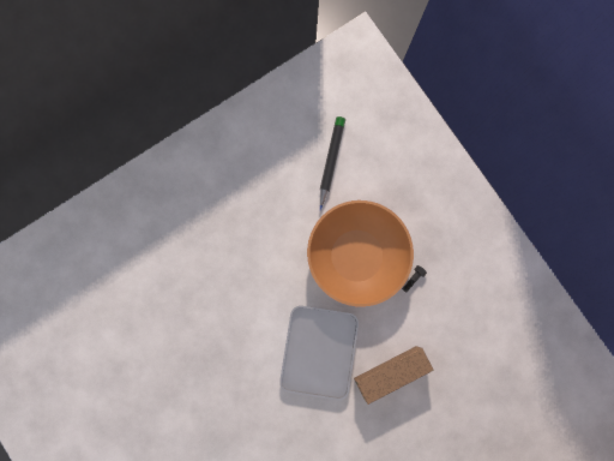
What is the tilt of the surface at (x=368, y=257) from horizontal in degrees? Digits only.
0

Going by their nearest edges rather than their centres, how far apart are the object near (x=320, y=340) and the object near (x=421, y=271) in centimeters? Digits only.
7.6

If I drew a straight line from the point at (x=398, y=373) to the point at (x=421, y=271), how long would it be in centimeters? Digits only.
14.6

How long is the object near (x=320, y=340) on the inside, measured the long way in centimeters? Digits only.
11.4

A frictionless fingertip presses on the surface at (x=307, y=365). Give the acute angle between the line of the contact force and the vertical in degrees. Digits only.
0

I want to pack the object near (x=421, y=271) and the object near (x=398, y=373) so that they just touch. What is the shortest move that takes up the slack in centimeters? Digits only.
7.5

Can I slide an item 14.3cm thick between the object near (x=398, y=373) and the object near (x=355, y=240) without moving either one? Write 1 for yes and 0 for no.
0

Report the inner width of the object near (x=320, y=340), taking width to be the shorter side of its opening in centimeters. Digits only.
9.1

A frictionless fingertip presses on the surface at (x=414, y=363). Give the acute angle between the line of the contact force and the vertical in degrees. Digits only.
0

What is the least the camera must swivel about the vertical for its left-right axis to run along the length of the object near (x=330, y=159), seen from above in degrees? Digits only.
77

